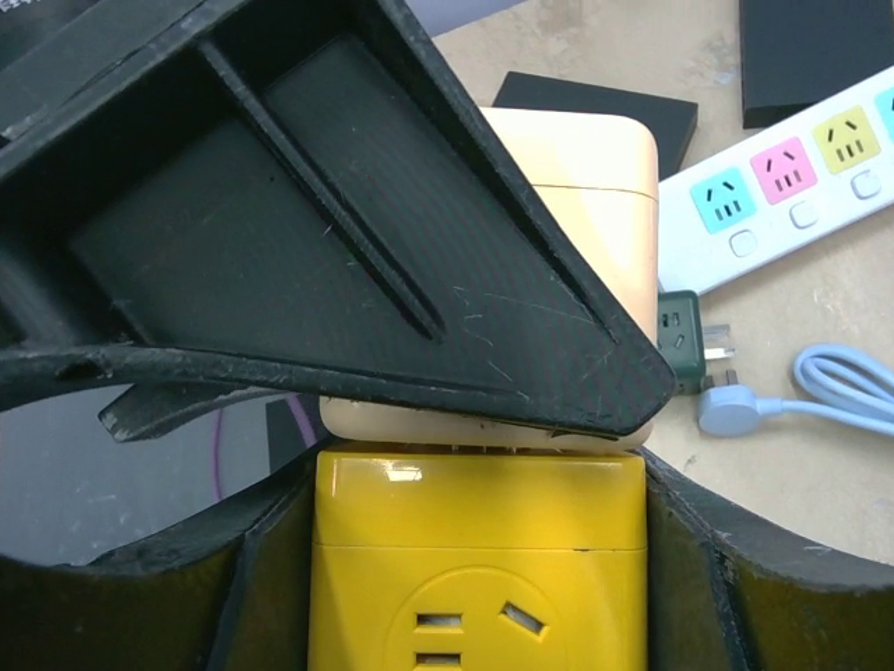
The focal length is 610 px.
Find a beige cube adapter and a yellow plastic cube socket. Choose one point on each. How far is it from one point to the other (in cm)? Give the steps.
Beige cube adapter: at (584, 154), depth ≈ 10.3 cm
Yellow plastic cube socket: at (481, 551), depth ≈ 9.9 cm
Offset across the image ≈ 6.8 cm
Depth offset = 10.3 − 9.9 = 0.4 cm
Distance = √(offset across the image² + depth offset²) = √(6.8² + 0.4²) = 6.8 cm
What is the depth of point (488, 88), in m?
0.535
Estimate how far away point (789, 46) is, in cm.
43.8
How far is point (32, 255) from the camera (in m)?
0.077
